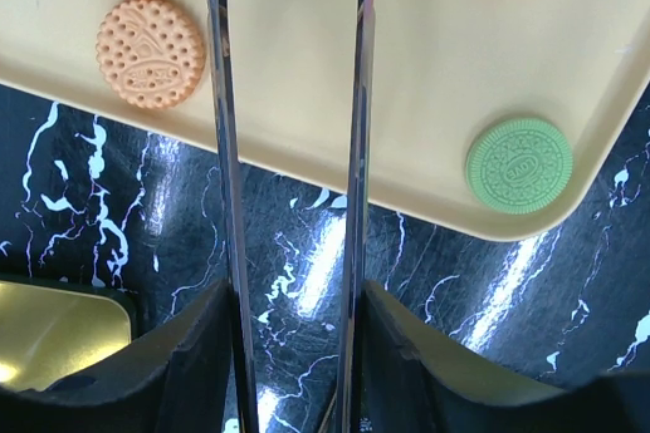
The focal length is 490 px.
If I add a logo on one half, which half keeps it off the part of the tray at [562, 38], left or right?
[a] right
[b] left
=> b
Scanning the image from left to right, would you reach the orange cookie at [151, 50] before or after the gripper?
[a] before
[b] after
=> a
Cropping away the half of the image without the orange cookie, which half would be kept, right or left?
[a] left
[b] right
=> a
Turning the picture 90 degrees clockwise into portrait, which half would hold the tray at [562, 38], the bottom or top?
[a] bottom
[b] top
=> a
